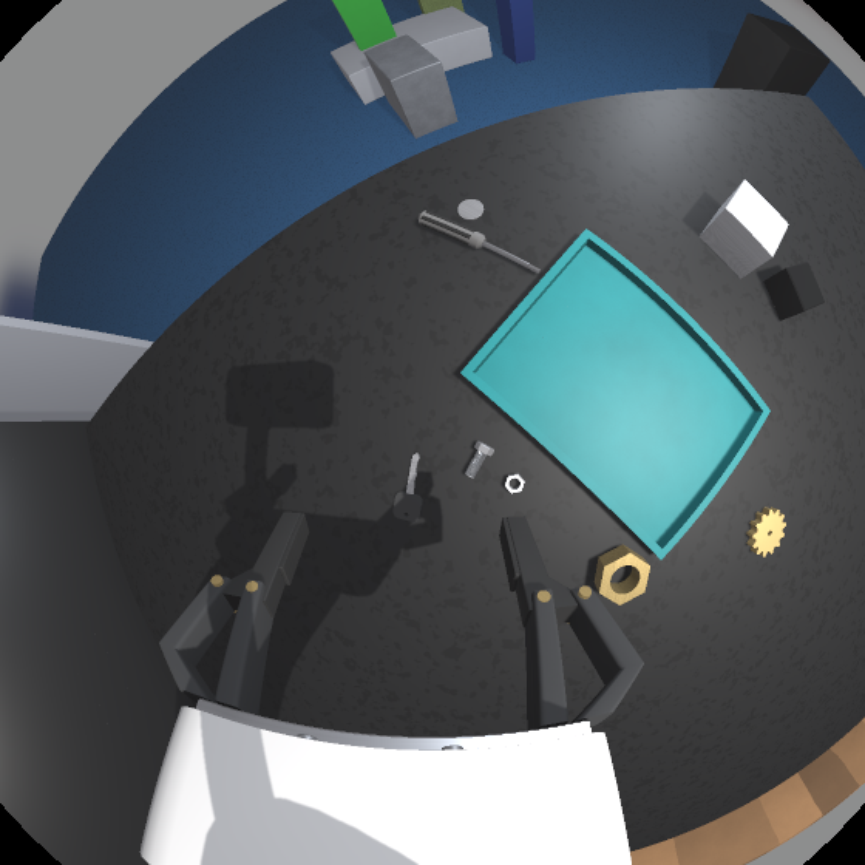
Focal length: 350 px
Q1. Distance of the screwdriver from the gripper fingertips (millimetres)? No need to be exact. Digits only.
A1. 224

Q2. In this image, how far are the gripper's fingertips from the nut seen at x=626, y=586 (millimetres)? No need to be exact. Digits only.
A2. 204

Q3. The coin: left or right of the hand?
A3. right

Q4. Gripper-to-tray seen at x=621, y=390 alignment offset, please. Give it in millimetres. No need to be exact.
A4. right by 154; up by 19

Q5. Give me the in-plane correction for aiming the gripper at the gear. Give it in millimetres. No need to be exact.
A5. right by 301; down by 66

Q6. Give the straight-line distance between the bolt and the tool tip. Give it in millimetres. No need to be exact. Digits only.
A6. 123

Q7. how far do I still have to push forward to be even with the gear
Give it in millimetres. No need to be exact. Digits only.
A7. 26

